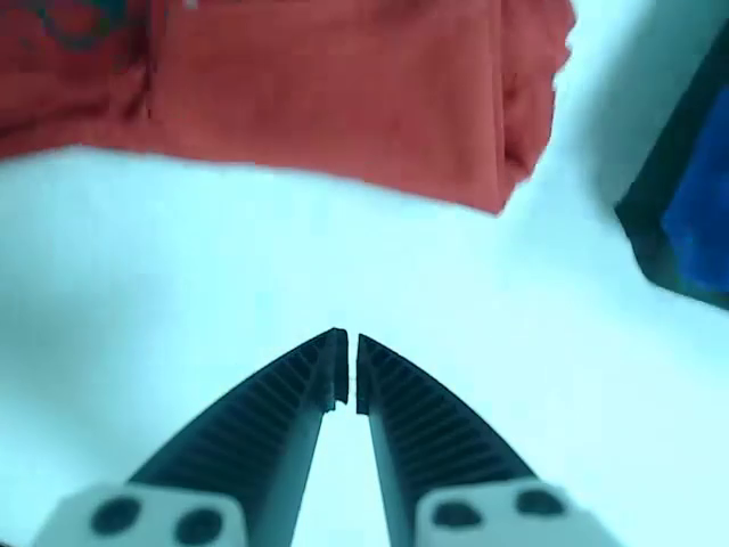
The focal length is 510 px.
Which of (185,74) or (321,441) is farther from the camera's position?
(321,441)

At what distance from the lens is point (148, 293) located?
0.720 feet

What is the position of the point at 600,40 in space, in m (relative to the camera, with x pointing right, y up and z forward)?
(0.083, 0.086, 0.190)

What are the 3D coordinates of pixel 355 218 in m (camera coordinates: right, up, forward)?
(-0.008, 0.023, 0.210)

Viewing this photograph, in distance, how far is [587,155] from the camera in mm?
203

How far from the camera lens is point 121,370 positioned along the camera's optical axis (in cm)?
23.1

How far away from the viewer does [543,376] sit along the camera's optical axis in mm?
233

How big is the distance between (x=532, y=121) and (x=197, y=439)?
6.27 inches

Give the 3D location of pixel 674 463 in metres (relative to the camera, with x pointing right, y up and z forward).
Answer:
(0.144, -0.091, 0.247)

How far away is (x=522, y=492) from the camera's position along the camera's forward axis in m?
0.077

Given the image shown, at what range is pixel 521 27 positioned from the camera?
183mm

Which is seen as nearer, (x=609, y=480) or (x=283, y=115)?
(x=283, y=115)

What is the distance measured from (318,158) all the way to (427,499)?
5.73 inches

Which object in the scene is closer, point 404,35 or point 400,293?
point 404,35

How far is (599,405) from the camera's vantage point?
0.779 feet

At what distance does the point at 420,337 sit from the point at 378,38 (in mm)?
122

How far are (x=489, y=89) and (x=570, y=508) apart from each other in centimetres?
14.5

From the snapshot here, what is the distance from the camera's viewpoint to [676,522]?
25.8 centimetres

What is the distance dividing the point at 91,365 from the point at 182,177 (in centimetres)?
9.7

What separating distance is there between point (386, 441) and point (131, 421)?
0.613 feet

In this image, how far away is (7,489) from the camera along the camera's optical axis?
250mm
